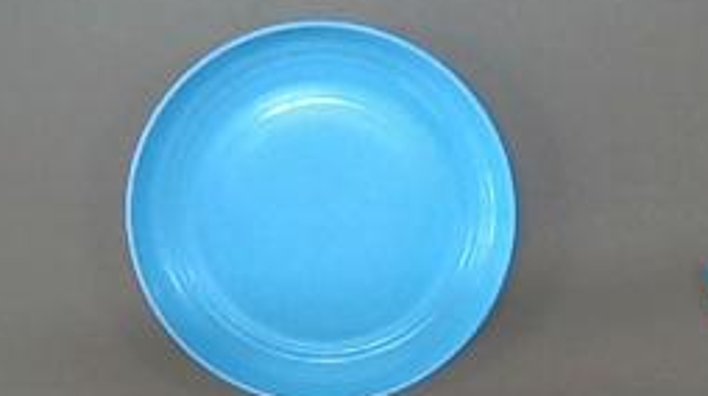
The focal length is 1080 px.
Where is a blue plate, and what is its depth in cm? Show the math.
Location: (324, 210)
Endpoints: (126, 213), (517, 213)
Apparent size = 517 − 126 = 391 px
Actual size ≈ 19.9 cm
Depth = focal length × actual size / apparent size = 1080 × 19.9 / 391 = 55.0 cm
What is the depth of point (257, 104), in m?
0.558
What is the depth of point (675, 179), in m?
0.569
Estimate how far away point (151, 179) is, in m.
0.553
